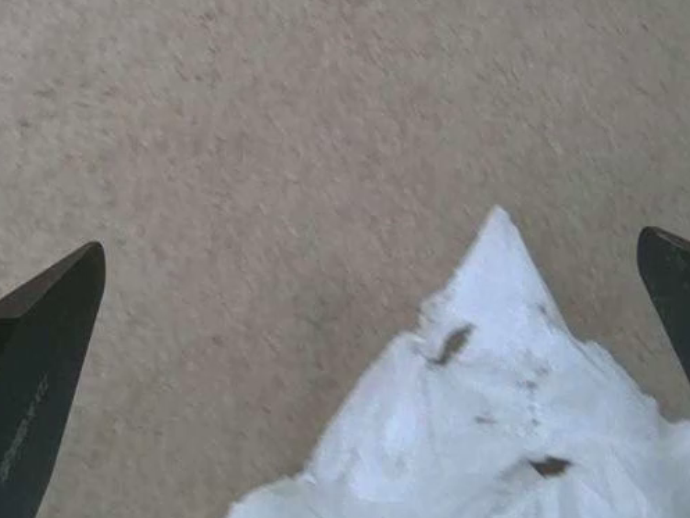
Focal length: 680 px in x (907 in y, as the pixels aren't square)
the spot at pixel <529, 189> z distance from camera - 23 centimeters
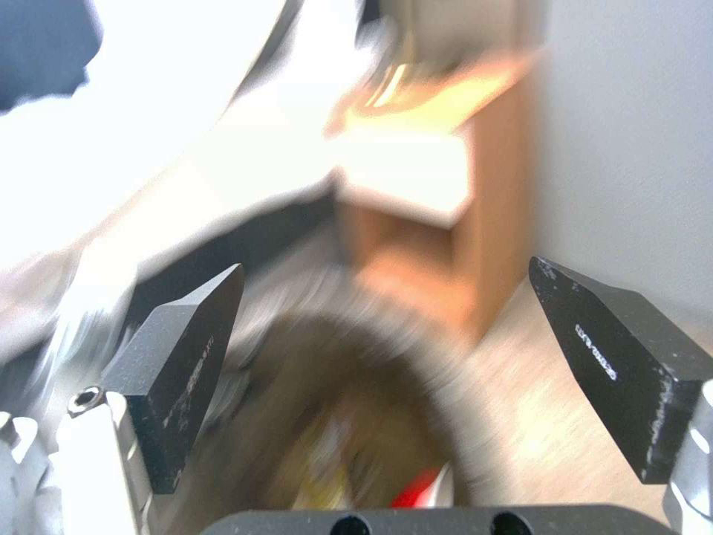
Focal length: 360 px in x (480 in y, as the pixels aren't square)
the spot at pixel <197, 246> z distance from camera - 69 centimeters
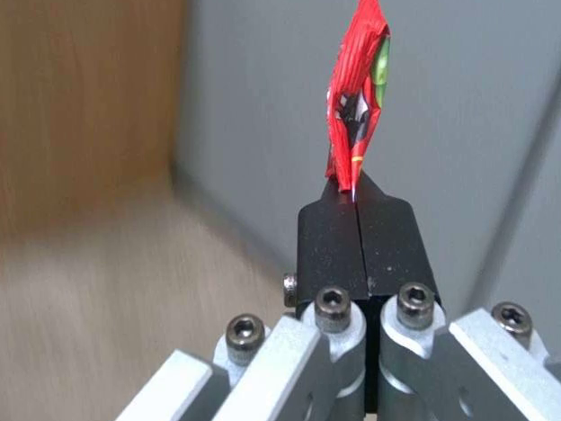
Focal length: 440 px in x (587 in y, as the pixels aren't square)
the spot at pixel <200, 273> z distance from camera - 76 centimeters
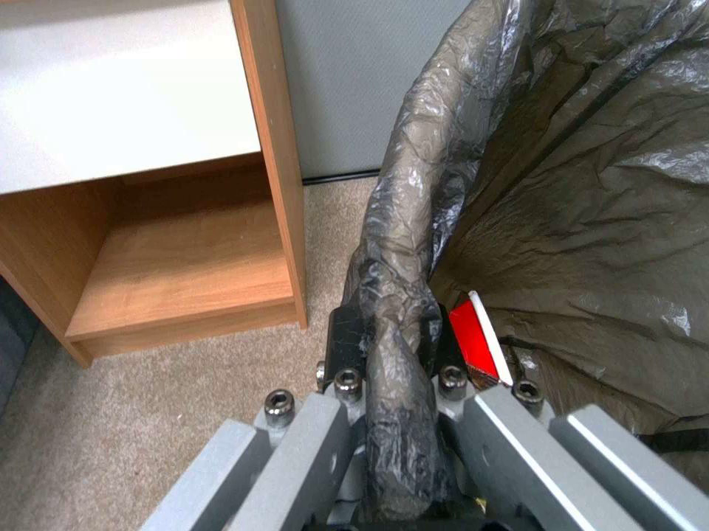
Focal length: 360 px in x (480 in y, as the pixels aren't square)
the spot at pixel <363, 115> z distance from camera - 75 centimeters
